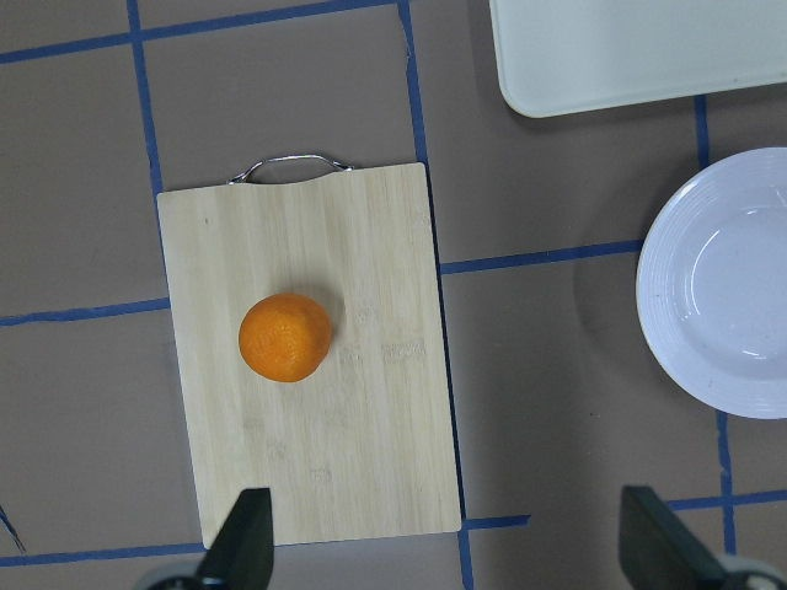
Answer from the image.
Suppose the lens faces north horizontally: is the round plate seen at x=711, y=273 more to the east or west of the image centre?
Answer: East.
Suppose the picture is rotated 360 degrees. Which side of the gripper would the orange seen at x=285, y=331 then be on, right or left?
Answer: Left.
Would it be wrong to say the round plate seen at x=711, y=273 is in the left half of the picture?
Answer: Yes.
